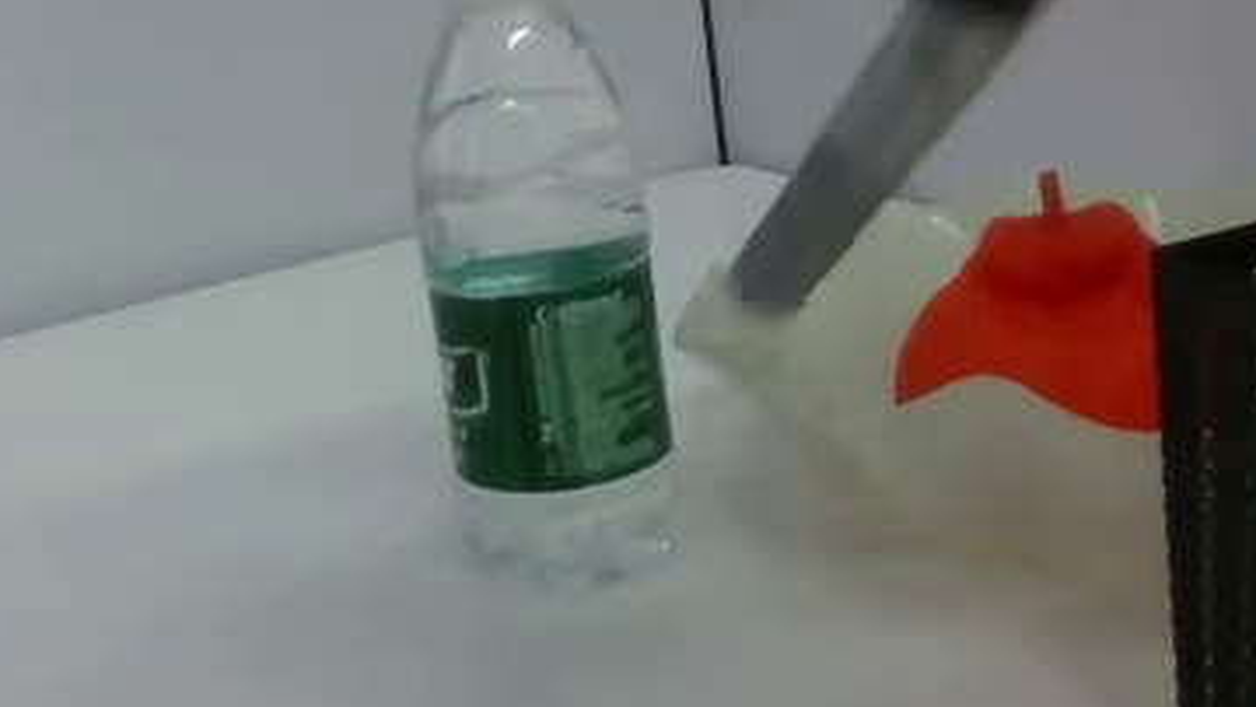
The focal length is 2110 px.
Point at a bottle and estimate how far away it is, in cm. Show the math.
Location: (533, 194)
Edges: (423, 257), (649, 233)
Apparent size = √((649 - 423)² + (257 - 233)²) = 227 px
Actual size ≈ 5.9 cm
Depth = focal length × actual size / apparent size = 2110 × 5.9 / 227 = 54.8 cm
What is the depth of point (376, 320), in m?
0.849
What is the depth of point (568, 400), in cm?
54.0
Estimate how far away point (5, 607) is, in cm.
60.8
